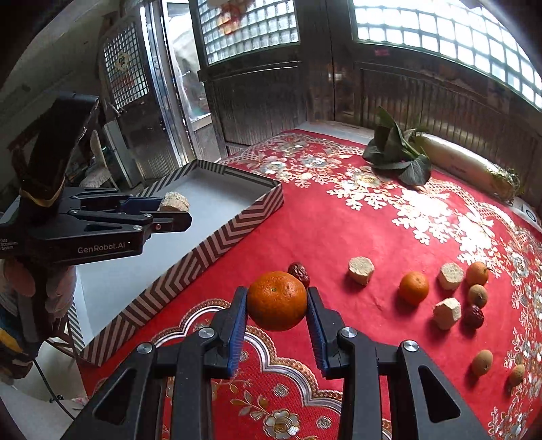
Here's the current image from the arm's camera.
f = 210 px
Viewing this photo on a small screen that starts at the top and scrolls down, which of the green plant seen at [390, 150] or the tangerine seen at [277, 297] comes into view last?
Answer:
the tangerine
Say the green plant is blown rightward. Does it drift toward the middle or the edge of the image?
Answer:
the edge
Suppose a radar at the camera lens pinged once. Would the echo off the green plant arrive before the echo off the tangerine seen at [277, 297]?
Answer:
no
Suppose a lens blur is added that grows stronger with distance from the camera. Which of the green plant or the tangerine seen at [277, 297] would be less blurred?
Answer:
the tangerine
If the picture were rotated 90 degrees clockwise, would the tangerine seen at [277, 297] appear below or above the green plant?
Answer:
above
